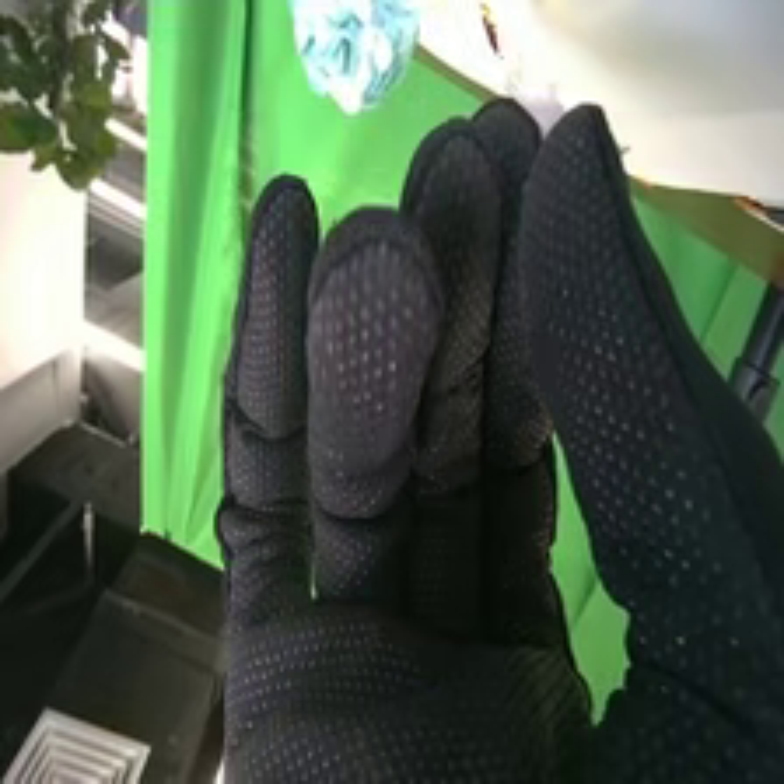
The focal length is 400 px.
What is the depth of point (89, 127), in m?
2.38
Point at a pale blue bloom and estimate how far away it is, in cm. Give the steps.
Location: (355, 43)
Endpoints: (302, 57), (407, 57)
Size in the image = 407 − 302 = 105 px
Actual size ≈ 3.7 cm
Depth = focal length × actual size ÷ size in the image = 400 × 3.7 ÷ 105 = 14.1 cm
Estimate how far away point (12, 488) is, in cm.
254.8
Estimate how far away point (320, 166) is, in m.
1.08
